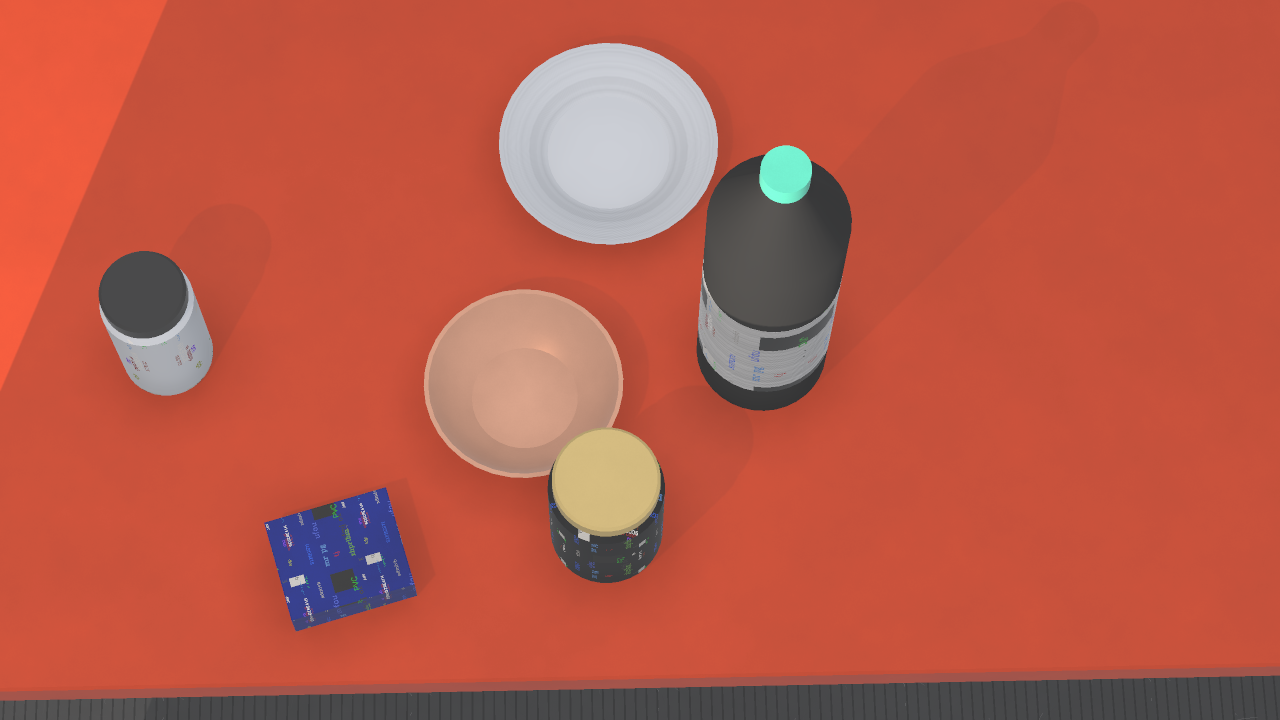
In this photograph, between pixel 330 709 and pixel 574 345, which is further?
pixel 330 709

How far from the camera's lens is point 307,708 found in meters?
2.747

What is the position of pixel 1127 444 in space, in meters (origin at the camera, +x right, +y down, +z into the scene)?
(0.327, 0.057, 2.012)

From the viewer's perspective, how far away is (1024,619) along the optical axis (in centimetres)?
197.1

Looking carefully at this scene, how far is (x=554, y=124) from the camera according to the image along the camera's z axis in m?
2.082

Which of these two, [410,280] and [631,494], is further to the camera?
[410,280]

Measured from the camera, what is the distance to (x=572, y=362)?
6.629 feet

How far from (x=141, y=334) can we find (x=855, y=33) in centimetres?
55.5

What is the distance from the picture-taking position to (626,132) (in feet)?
6.826

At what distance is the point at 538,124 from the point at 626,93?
0.066m

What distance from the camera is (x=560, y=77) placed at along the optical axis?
208.2cm

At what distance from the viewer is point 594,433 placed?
1.886m

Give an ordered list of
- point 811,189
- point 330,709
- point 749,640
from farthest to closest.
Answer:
point 330,709, point 749,640, point 811,189

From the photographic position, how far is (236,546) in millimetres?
1983

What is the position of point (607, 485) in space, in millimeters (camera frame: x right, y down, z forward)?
(-20, 78, 1875)

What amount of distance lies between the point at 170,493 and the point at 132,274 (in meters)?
0.166

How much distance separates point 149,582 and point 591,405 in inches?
12.38
